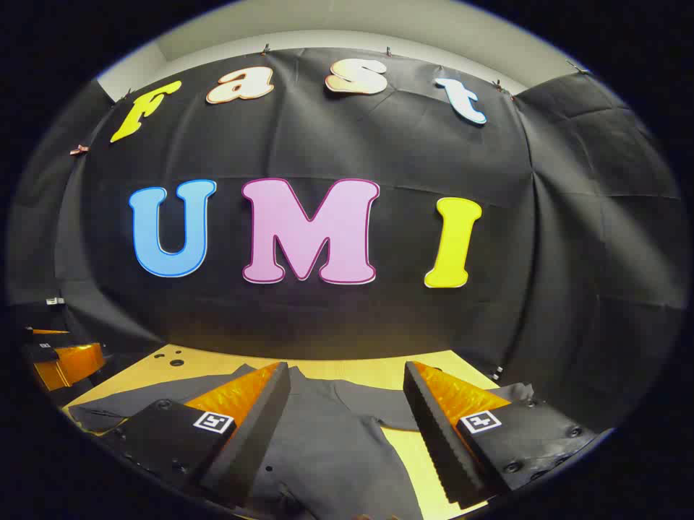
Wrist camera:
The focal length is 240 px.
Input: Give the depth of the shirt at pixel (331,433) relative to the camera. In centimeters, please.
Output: 31.9 cm
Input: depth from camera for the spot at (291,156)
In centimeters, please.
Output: 54.4 cm
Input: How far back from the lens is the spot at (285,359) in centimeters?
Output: 68.1 cm
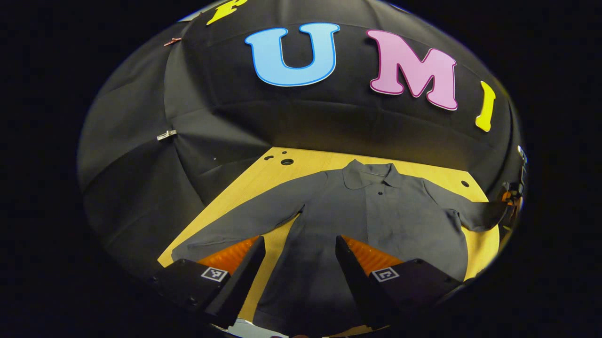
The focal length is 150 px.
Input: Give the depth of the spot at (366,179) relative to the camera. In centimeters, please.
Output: 47.7 cm
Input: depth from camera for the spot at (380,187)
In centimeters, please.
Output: 43.4 cm
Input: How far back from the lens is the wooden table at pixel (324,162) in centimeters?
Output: 62.4 cm
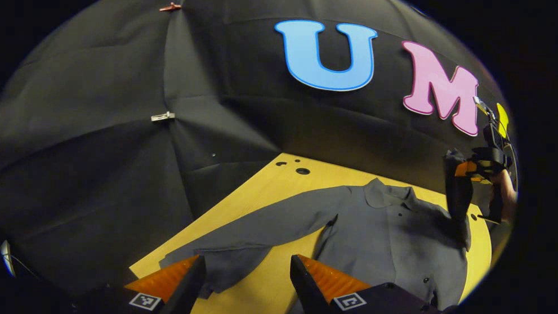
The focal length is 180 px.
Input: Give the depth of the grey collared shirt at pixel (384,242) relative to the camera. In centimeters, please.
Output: 32.3 cm
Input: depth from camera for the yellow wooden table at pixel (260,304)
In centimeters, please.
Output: 18.7 cm
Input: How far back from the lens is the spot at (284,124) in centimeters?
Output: 73.3 cm
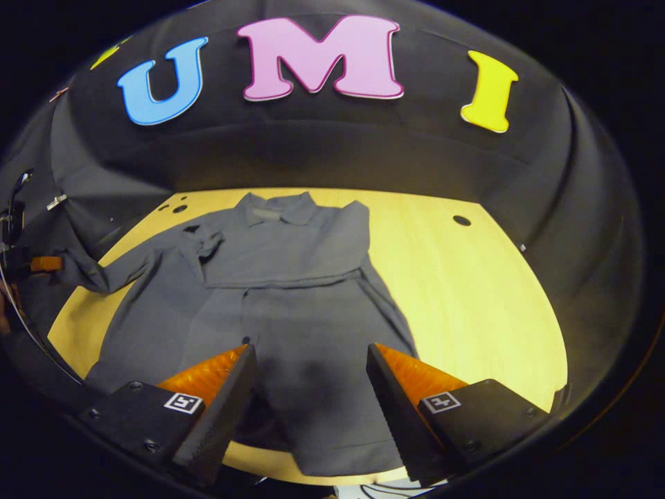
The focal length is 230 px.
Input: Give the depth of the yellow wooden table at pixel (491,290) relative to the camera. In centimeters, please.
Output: 34.0 cm
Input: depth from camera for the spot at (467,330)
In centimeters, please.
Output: 27.6 cm
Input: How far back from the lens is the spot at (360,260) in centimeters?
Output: 37.1 cm
